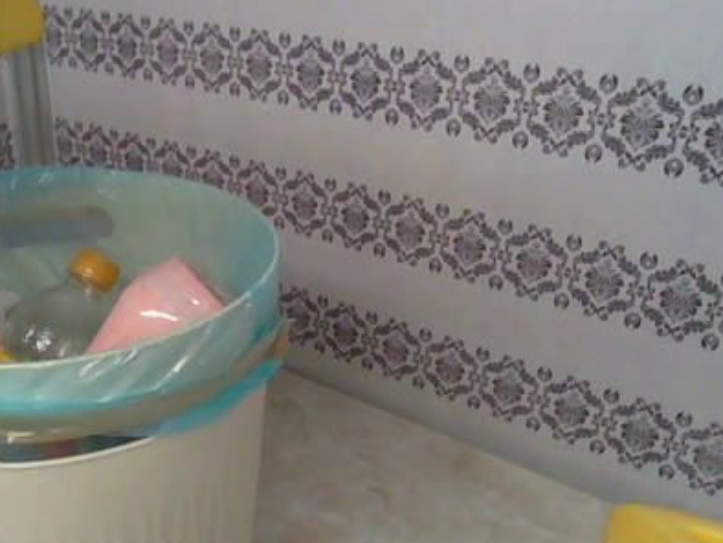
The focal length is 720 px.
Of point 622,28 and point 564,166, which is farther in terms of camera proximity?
point 564,166

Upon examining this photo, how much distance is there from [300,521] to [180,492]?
10.63 inches

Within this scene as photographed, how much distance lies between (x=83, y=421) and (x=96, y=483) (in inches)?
1.79

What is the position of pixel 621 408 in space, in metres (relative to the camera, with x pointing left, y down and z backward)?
(-0.229, 0.121, -0.665)

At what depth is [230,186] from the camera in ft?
2.586

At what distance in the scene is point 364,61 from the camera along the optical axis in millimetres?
664

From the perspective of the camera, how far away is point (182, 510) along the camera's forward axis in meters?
0.382

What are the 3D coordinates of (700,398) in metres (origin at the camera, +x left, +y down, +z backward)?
(-0.281, 0.106, -0.630)

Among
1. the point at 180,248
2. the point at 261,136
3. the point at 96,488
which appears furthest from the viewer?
the point at 261,136

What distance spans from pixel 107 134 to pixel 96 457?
611mm

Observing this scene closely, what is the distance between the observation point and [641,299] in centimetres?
62.4

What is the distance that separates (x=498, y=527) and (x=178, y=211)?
0.387 meters

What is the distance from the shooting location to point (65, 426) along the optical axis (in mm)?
299

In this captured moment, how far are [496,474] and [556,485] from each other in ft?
0.182

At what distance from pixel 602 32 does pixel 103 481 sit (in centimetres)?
47.6

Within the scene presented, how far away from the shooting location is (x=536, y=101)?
60.7 centimetres

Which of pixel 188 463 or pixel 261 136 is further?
pixel 261 136

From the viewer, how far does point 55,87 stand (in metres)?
0.860

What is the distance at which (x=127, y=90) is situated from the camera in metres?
0.809

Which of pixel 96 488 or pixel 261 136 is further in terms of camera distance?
pixel 261 136

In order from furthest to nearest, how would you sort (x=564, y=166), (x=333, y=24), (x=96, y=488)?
(x=333, y=24), (x=564, y=166), (x=96, y=488)

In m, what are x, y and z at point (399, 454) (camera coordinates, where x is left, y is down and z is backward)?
(-0.036, 0.179, -0.717)

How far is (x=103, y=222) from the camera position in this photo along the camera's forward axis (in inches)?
20.78
